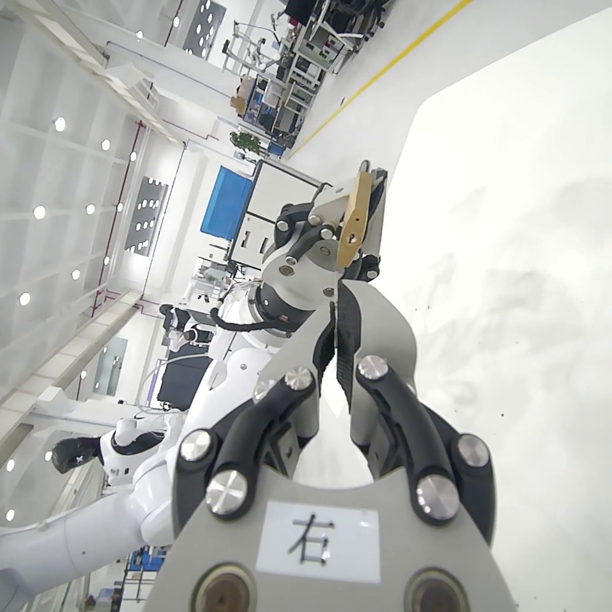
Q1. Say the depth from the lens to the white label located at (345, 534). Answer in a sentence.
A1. The range from the camera to the white label located at (345, 534) is 57 millimetres.

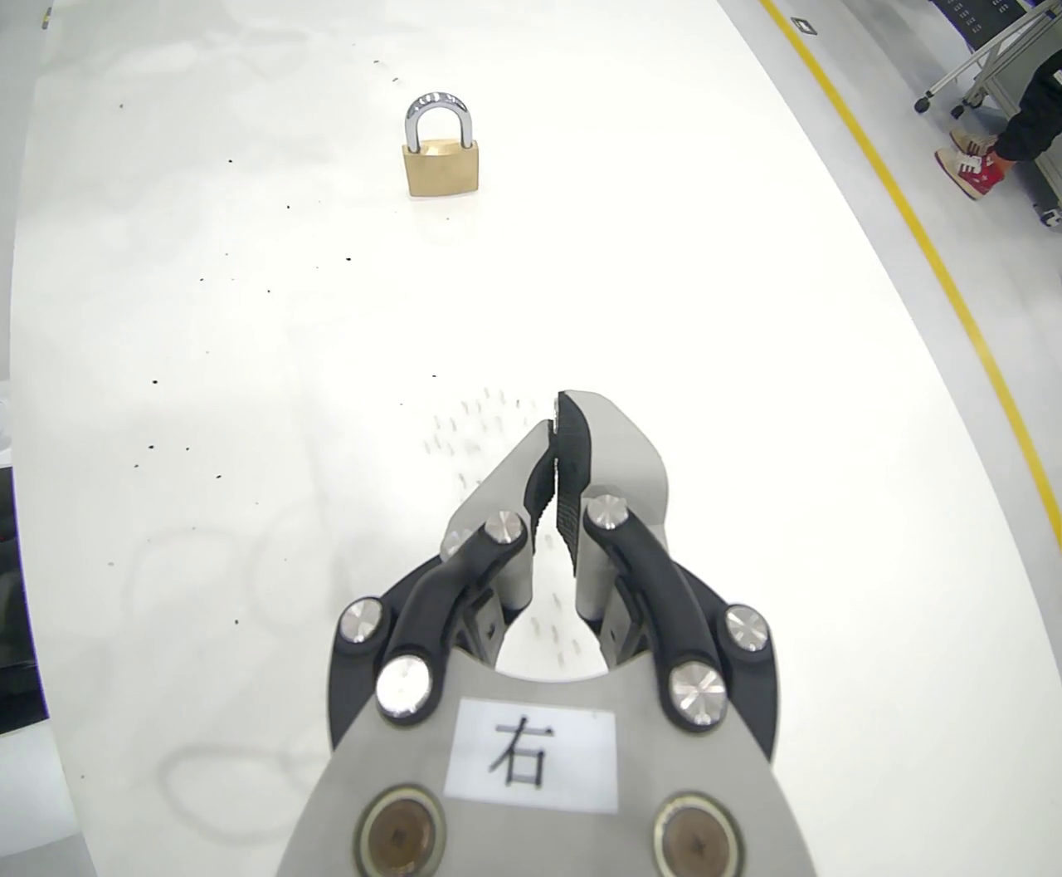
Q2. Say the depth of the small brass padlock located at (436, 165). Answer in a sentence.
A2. The range from the camera to the small brass padlock located at (436, 165) is 232 millimetres.

